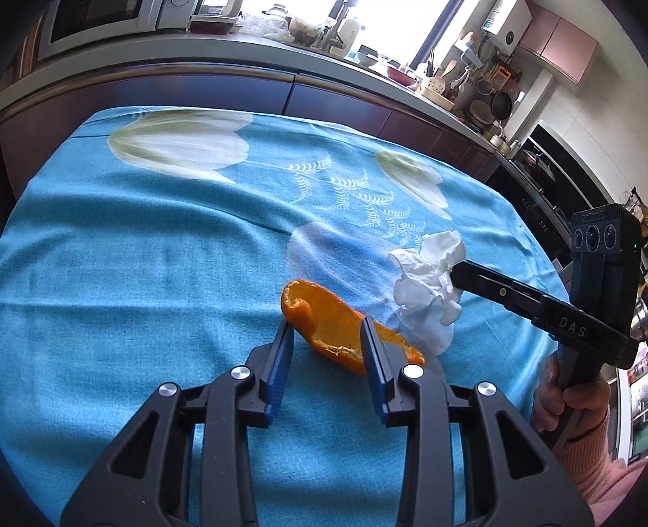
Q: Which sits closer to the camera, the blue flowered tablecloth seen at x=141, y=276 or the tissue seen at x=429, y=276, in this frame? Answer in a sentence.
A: Of the blue flowered tablecloth seen at x=141, y=276 and the tissue seen at x=429, y=276, the lower depth value goes to the blue flowered tablecloth.
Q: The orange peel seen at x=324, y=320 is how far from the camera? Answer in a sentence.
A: The camera sees the orange peel seen at x=324, y=320 at a depth of 11.8 cm.
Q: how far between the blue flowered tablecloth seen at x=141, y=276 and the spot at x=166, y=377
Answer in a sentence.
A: The distance separating the blue flowered tablecloth seen at x=141, y=276 and the spot at x=166, y=377 is roughly 5.7 cm.
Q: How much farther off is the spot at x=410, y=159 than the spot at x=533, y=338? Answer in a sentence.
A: Subtracting the depth of the spot at x=533, y=338 from that of the spot at x=410, y=159 gives 11.7 cm.
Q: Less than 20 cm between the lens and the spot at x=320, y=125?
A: No
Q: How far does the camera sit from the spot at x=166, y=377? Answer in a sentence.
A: The estimated depth of the spot at x=166, y=377 from the camera is 8.6 cm.
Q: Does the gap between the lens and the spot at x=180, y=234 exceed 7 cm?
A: Yes
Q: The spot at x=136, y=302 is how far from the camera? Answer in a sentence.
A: The camera sees the spot at x=136, y=302 at a depth of 9.9 cm.
